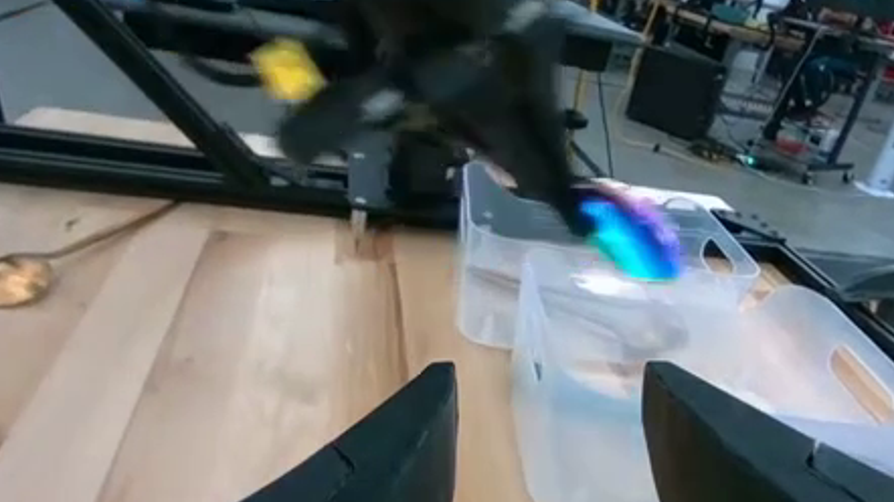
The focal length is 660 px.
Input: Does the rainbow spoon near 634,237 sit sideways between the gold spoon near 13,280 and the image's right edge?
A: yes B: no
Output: A
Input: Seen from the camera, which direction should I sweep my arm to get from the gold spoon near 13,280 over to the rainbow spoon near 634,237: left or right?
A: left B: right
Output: B
